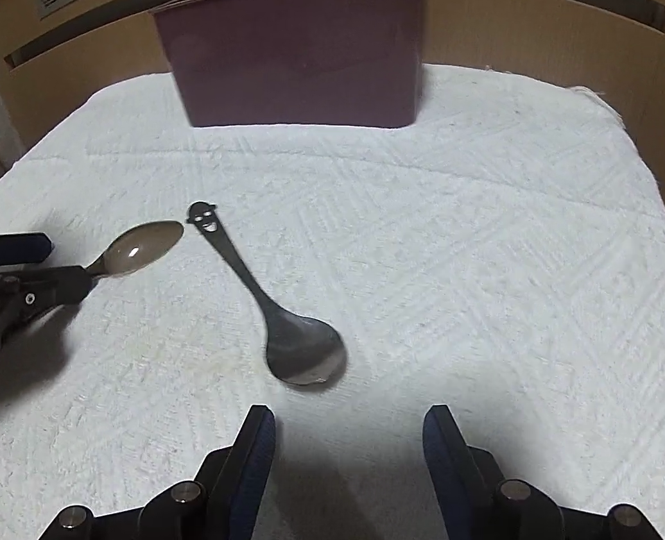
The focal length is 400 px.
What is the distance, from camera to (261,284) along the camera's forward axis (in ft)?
0.559

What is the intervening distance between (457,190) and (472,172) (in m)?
0.021

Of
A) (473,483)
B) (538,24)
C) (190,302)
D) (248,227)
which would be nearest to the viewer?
(473,483)

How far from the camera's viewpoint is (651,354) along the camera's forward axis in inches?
4.84

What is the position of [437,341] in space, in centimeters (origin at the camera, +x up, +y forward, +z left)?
(-2.6, 14.3, -3.9)

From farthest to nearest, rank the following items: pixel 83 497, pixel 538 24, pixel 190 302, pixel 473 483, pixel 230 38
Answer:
pixel 538 24 > pixel 230 38 > pixel 190 302 > pixel 83 497 > pixel 473 483

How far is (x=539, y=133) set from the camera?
0.241m

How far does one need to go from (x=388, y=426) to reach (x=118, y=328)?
12.7cm

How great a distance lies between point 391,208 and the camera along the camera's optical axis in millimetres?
196

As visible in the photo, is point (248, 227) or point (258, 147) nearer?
point (248, 227)

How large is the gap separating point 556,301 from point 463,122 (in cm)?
15.8

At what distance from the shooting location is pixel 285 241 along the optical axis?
0.187m

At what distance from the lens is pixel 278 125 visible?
0.892ft

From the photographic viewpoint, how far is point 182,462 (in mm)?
119

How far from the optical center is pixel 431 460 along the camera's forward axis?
0.101 m

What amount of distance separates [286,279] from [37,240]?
170mm

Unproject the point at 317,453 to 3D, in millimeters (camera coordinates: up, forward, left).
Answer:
(-59, 119, 5)

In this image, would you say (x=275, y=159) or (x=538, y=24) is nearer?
(x=275, y=159)

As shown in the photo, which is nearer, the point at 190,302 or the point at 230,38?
the point at 190,302

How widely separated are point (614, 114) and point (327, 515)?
379mm

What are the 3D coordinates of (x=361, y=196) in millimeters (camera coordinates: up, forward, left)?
(39, 204, -15)

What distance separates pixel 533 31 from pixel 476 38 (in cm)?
5.7

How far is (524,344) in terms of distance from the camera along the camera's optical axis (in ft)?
0.449
